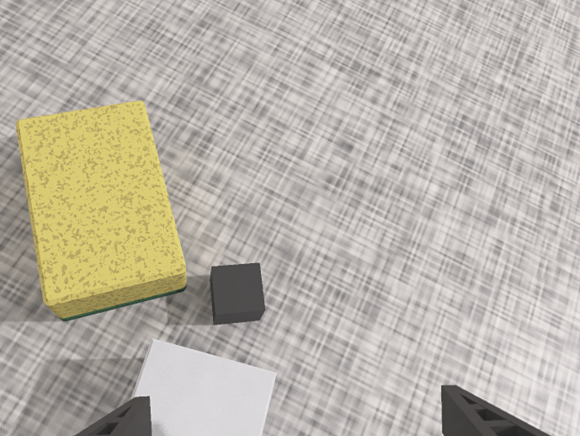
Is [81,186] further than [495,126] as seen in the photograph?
No

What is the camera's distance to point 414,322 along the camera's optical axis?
30.4cm

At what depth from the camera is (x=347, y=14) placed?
1.262 feet

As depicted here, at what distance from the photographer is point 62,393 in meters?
0.26

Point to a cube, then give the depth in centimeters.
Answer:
(203, 398), 21.8 centimeters

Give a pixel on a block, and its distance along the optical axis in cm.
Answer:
(236, 293), 26.8 cm

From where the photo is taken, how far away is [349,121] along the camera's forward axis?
349 mm

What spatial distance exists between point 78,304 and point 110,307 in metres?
0.02

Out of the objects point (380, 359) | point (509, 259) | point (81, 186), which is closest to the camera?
point (81, 186)

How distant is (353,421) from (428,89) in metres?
0.22

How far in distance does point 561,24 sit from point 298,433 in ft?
1.18

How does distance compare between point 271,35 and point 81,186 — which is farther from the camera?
point 271,35

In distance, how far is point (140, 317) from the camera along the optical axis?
0.28 meters

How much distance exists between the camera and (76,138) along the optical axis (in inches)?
10.72

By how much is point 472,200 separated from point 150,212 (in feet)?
0.66

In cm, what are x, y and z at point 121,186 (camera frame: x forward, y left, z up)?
(26.7, 8.3, 1.5)

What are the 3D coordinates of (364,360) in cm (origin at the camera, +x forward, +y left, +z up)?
(29.1, -4.0, -7.7)

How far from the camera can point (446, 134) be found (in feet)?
1.18

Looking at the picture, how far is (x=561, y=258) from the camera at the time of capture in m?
0.34

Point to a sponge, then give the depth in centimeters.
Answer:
(98, 210), 26.0 centimeters
